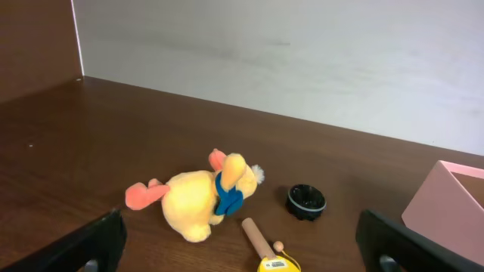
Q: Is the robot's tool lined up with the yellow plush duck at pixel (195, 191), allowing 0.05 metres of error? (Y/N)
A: N
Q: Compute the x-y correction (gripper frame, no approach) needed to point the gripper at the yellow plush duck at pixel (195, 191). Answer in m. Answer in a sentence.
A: Aligning the claw with the yellow plush duck at pixel (195, 191) in the gripper frame takes 0.051 metres left and 0.098 metres down.
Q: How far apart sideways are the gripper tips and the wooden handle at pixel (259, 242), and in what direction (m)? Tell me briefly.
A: About 0.019 metres right, I think.
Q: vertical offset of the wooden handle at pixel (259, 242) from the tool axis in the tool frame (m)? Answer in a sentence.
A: For the arm to point straight at the wooden handle at pixel (259, 242), its up/down shift in the gripper's own frame is 0.157 metres down.
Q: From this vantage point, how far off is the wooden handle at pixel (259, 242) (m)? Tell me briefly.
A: Roughly 0.276 metres from the viewpoint.
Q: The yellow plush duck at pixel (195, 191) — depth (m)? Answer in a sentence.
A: The camera is 0.265 metres from the yellow plush duck at pixel (195, 191).
